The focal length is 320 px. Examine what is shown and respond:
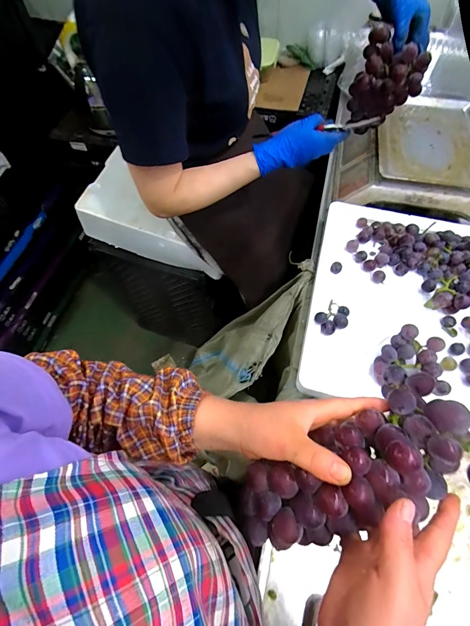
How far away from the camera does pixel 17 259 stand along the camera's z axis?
50.29 inches

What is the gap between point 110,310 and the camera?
5.364 ft

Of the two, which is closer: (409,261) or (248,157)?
(248,157)

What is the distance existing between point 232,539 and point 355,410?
7.91 inches

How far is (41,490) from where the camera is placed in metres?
0.189

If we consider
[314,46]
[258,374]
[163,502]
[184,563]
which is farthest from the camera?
[314,46]

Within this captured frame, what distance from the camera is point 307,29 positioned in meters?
1.113

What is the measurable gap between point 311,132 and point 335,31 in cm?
83.6

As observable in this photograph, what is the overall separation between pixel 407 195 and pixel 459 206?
0.362 ft

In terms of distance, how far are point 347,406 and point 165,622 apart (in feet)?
0.725

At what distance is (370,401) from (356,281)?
371mm

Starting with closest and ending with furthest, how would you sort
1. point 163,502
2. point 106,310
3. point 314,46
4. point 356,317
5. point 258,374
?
1. point 163,502
2. point 356,317
3. point 258,374
4. point 314,46
5. point 106,310

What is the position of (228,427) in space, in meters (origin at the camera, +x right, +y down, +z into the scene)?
(-0.006, 0.113, 0.317)

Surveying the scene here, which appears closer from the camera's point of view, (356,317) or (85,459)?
(85,459)

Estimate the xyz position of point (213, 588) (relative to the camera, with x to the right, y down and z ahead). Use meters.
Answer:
(-0.015, 0.200, 0.234)

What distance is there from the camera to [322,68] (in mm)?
1157

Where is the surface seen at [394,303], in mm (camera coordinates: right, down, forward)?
(304, -18, 616)

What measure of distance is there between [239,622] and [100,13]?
0.635m

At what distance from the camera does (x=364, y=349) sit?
22.51 inches

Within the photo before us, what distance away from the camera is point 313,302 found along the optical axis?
0.619 meters

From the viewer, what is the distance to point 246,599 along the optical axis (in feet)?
1.008

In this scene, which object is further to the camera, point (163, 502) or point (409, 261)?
point (409, 261)

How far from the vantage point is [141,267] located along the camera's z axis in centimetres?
103.9
